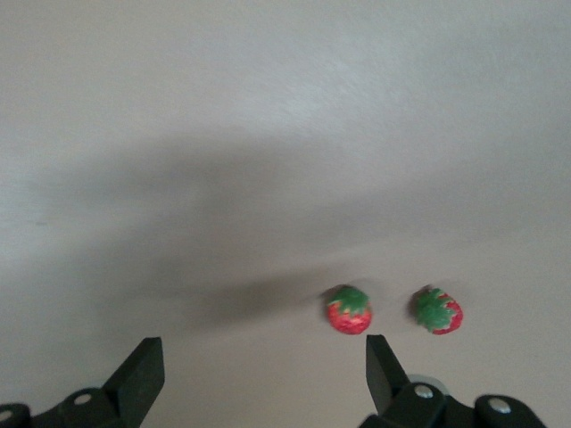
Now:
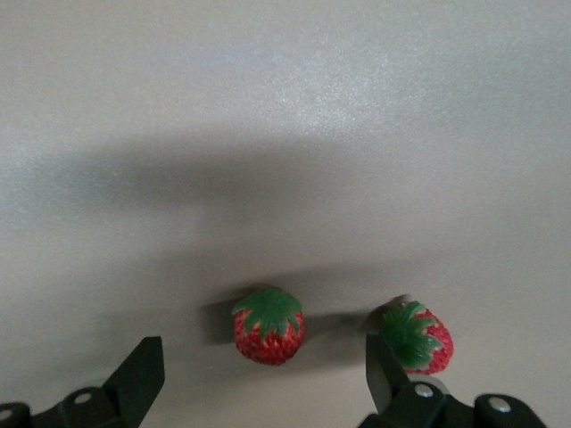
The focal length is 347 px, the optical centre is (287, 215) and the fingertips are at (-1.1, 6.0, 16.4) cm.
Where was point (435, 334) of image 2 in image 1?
[452, 307]
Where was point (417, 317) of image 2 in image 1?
[440, 298]
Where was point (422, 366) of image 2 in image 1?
[445, 326]
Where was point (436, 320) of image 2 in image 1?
[452, 298]
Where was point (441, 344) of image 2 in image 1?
[456, 312]
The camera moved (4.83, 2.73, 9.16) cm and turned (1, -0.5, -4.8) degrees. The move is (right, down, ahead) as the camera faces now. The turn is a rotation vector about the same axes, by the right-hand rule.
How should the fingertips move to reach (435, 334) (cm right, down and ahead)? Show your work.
Same point in image 1: (452, 307)
Lens distortion: small, but the point shifts too little to triangulate reliably
Estimated depth ≈ 14.6 cm
Right of the camera = (x - centre x) · depth / focal length = (435 - 287) · 14.6 / 347 = 6.2 cm
Down from the camera = (y - centre y) · depth / focal length = (334 - 215) · 14.6 / 347 = 5.0 cm
Offset = (right, down, depth) - fingertips = (6.2, 5.0, 14.6) - (-1.1, 6.0, 16.4) = (7.3, -1.0, -1.8) cm
Between the fingers? no
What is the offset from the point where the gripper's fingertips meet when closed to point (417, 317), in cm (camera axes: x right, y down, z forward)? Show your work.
Same point in image 1: (440, 298)
Lens distortion: small
With the camera's turn undone = (440, 298) rotated by (-1, 0.5, 4.8) degrees = (437, 318)
Parallax in x = 437 - 417 = 20 px
Pixels from centre = 437 - 287 = 150 px
Depth = (focal length · move right - pixels from centre · move ahead) / parallax = (347 · 4.83 - 150 · 9.16) / 20 = (1676.01 - 1374) / 20 = 302.01 / 20 = 15.1 cm
Right of the camera = (x - centre x) · depth / focal length = (417 - 287) · 15.1 / 347 = 5.7 cm
Down from the camera = (y - centre y) · depth / focal length = (317 - 215) · 15.1 / 347 = 4.4 cm
Offset = (right, down, depth) - fingertips = (5.7, 4.4, 15.1) - (-1.1, 6.0, 16.4) = (6.8, -1.6, -1.3) cm
Between the fingers? no
